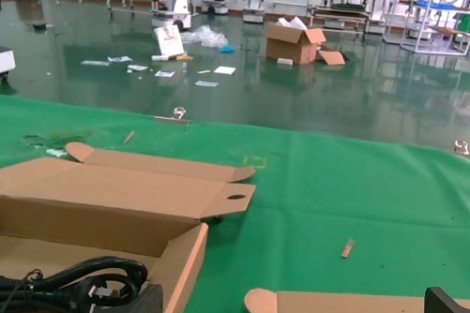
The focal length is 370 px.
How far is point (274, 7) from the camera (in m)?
5.86
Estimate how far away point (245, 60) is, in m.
4.14
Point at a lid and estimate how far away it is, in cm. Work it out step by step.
Pixel: (133, 161)
Opposite edges: (67, 151), (249, 177)
Apparent span = √((249 - 67)² + (177 - 151)²) = 184 px
Physical span ≈ 28.9 cm
Distance = focal length × physical span / apparent span = 370 × 28.9 / 184 = 58.1 cm
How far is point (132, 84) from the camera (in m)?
3.21
